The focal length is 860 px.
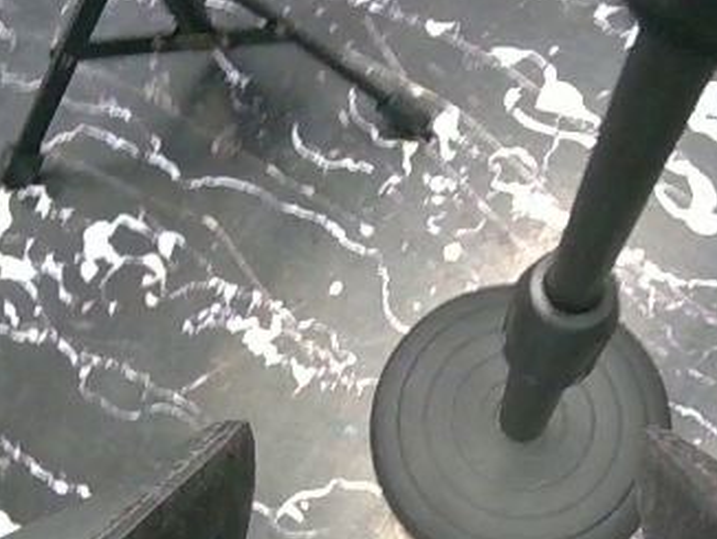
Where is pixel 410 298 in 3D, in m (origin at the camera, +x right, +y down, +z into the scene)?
(0.021, 0.012, 0.343)

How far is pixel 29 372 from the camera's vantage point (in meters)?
0.360

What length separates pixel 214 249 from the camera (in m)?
0.364

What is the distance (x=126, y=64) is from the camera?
401mm

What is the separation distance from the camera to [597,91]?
1.177 ft

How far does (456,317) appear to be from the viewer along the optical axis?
336 millimetres

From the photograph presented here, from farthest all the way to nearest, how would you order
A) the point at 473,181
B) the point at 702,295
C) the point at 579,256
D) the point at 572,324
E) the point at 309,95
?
the point at 309,95 → the point at 473,181 → the point at 702,295 → the point at 572,324 → the point at 579,256

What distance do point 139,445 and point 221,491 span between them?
0.727 ft

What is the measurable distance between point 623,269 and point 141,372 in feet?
0.641

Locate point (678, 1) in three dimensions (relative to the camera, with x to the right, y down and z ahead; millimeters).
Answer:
(32, -27, 85)

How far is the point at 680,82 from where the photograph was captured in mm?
106

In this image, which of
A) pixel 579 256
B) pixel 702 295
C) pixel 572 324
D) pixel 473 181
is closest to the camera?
pixel 579 256

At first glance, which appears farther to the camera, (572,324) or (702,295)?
(702,295)

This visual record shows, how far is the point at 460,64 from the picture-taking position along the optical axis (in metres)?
0.373

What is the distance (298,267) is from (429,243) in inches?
2.14

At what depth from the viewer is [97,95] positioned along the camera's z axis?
0.398 m

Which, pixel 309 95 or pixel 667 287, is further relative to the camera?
pixel 309 95

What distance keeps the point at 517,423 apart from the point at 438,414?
38mm

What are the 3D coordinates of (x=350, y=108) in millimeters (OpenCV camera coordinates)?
(-2, -68, 375)

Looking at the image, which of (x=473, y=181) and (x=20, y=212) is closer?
(x=473, y=181)

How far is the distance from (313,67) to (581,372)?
22.1 cm

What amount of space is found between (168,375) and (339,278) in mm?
78

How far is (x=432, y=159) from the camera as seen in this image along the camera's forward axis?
0.361 m
